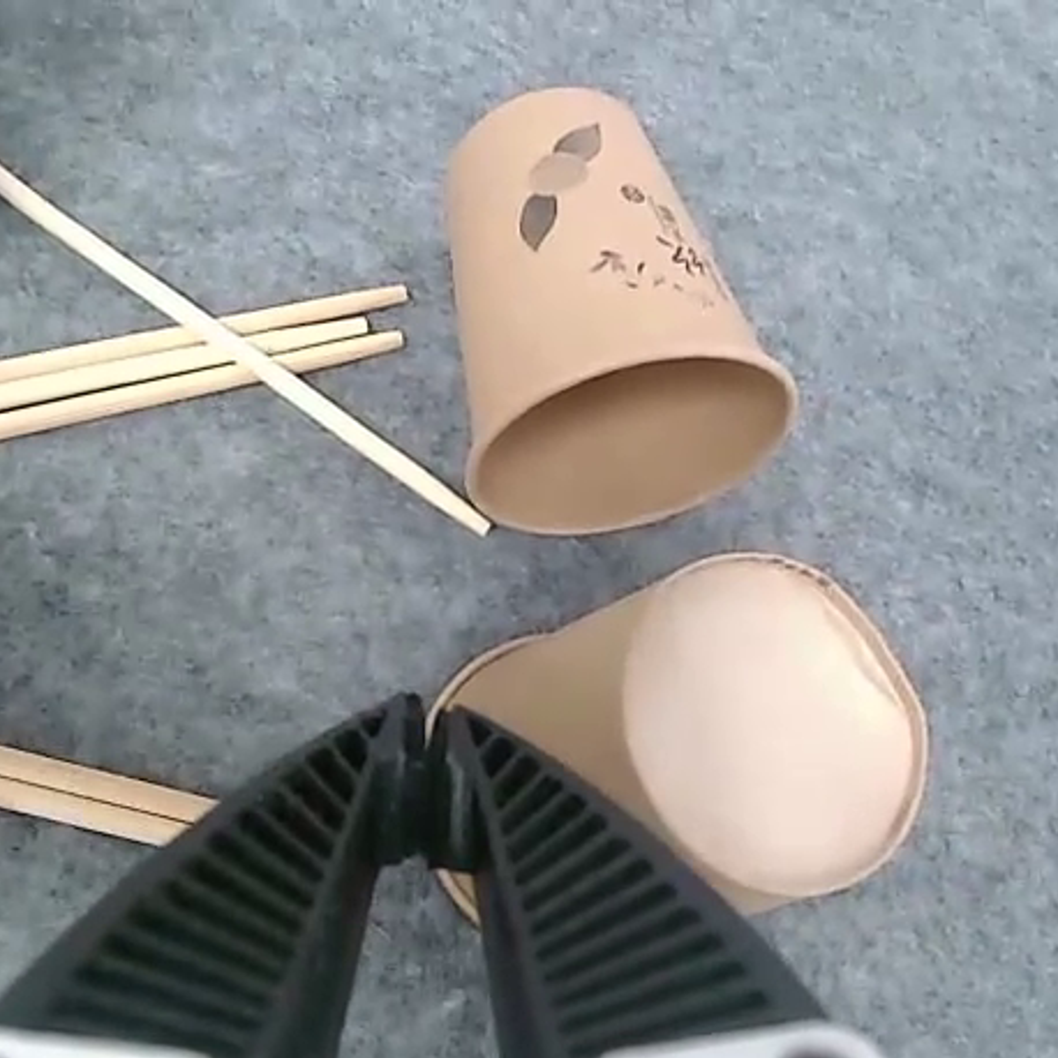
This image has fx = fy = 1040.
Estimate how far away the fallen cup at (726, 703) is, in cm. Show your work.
Physical size ≈ 6.0 cm
Edge pixels: (593, 613), (910, 828)
Size in the image = √((910 − 593)² + (828 − 613)²) = 383 px
Depth = focal length × physical size ÷ size in the image = 1040 × 6.0 ÷ 383 = 16.3 cm
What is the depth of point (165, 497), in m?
0.235
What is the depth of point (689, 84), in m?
0.329
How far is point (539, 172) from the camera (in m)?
0.231
